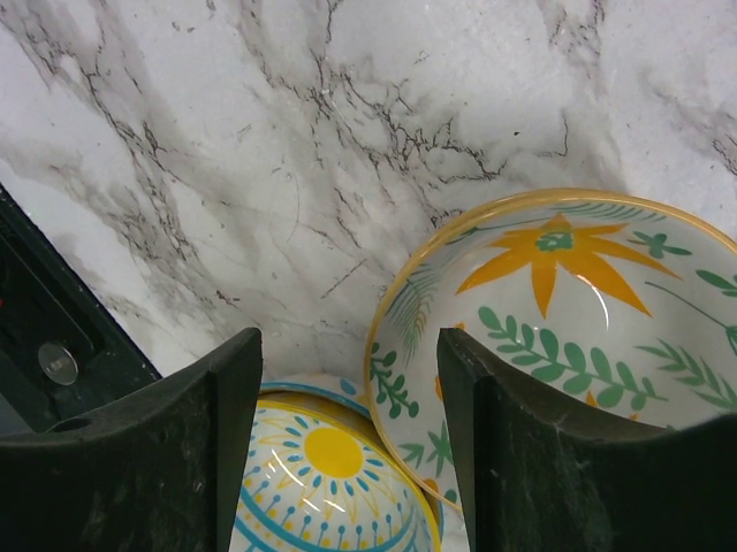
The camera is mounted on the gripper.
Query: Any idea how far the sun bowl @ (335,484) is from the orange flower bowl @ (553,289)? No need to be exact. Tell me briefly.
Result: Looks like 15 cm.
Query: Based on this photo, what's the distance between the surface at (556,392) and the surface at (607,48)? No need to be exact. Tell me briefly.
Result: My estimate is 14 cm.
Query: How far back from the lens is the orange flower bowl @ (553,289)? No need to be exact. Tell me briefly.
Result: Maybe 17 cm.
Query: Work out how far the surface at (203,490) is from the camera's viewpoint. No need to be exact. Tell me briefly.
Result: 9 cm, roughly.
